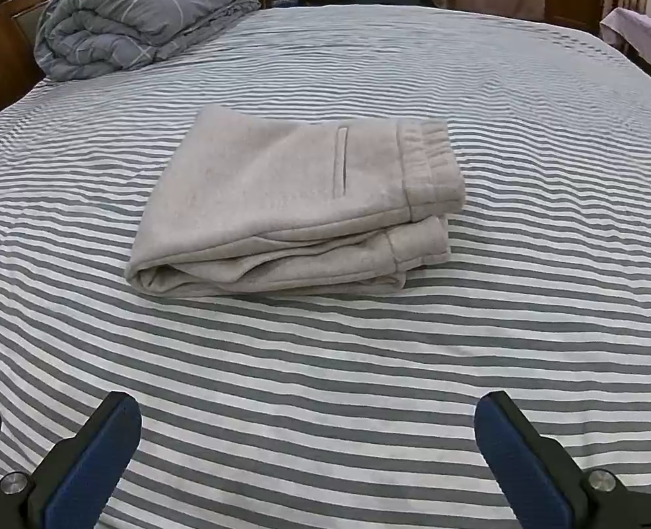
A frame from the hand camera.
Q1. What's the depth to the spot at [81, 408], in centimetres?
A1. 29.6 cm

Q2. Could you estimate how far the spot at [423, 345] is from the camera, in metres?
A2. 0.327 m

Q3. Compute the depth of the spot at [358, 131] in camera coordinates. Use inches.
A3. 18.7 in

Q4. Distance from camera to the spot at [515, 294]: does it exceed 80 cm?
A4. no

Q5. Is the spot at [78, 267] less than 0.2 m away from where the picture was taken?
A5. no

